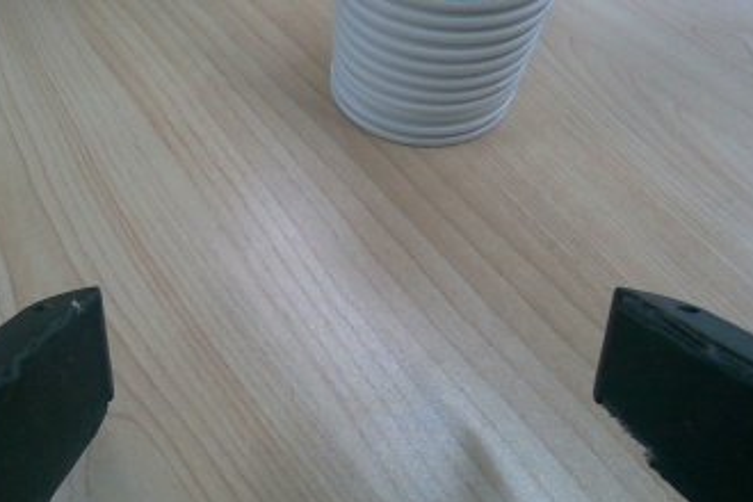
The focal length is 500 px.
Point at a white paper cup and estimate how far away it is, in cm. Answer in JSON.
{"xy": [430, 55], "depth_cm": 15.3}
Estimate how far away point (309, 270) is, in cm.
15.7
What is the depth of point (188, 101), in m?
0.200
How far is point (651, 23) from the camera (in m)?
0.221
